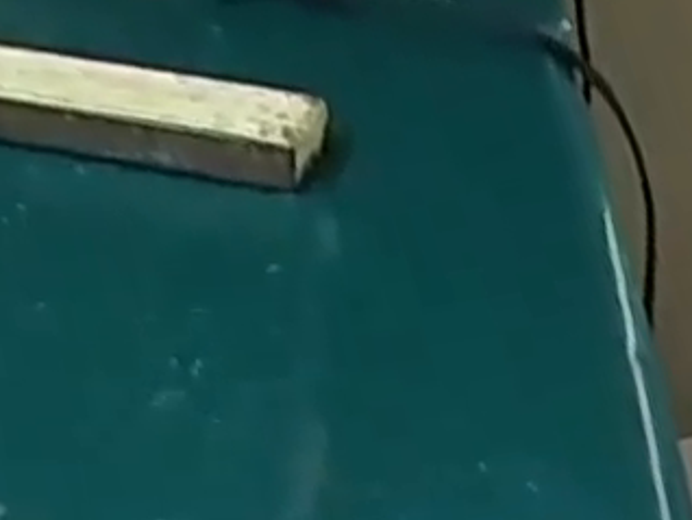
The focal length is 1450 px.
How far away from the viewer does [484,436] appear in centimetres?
34.8

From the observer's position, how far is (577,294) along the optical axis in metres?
0.38

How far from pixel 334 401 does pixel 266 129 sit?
10.4 cm

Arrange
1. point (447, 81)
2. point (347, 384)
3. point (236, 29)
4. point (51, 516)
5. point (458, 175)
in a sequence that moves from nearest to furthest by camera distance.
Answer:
point (51, 516) < point (347, 384) < point (458, 175) < point (447, 81) < point (236, 29)

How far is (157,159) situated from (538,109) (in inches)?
4.68

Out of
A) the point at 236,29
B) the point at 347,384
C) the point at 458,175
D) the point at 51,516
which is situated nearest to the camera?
the point at 51,516

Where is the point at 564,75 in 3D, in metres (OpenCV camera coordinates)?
(0.074, -0.062, 0.485)

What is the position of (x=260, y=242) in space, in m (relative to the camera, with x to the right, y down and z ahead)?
(-0.024, -0.005, 0.415)

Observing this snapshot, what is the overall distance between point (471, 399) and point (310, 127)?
111 mm

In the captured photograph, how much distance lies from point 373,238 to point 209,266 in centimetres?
4.6

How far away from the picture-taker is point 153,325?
0.39 m

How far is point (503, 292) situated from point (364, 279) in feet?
0.13

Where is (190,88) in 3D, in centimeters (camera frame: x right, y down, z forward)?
(-4.7, -5.2, 44.3)

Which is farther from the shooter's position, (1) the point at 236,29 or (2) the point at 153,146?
(1) the point at 236,29

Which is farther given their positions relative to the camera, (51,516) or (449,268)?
(449,268)

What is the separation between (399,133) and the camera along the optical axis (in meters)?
0.44

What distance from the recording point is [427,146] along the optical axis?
1.417ft

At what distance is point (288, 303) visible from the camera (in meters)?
0.39

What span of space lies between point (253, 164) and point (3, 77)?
85mm

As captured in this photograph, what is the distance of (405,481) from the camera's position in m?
0.34

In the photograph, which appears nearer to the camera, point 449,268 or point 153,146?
point 449,268

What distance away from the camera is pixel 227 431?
0.35 m

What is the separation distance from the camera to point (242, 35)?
0.52 m
